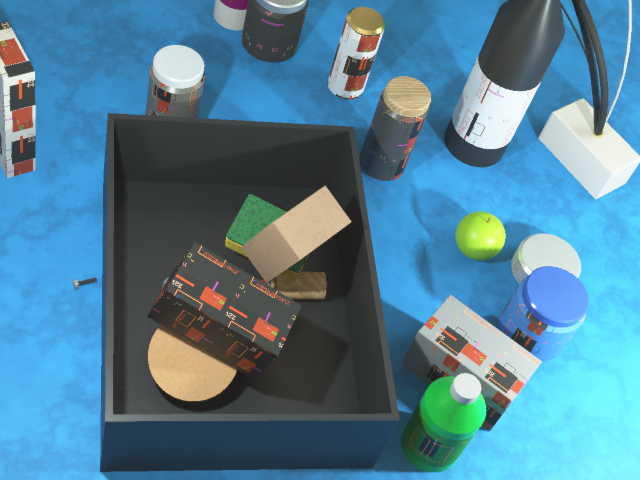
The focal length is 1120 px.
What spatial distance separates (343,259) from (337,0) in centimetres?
49.4

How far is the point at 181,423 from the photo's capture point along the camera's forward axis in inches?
43.97

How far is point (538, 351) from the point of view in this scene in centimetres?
135.8

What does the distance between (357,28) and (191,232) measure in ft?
1.149

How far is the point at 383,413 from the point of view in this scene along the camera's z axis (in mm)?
1195

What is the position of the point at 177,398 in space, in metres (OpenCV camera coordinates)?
(-0.156, 0.173, 1.228)

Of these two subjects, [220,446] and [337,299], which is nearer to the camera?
[220,446]

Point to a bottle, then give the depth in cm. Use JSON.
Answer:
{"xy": [444, 422], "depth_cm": 118.8}

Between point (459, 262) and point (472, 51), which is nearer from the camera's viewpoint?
point (459, 262)

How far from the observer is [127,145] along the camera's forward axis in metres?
1.363

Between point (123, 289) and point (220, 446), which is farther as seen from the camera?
point (123, 289)

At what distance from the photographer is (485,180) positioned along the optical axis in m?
1.544

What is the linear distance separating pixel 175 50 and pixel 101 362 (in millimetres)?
395

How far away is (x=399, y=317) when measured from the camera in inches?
54.45

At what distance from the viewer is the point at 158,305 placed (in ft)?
3.902

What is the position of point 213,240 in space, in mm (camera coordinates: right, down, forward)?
(-132, 1, 1391)

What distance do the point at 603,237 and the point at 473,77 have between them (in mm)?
286

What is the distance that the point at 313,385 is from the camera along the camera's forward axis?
130.0 centimetres
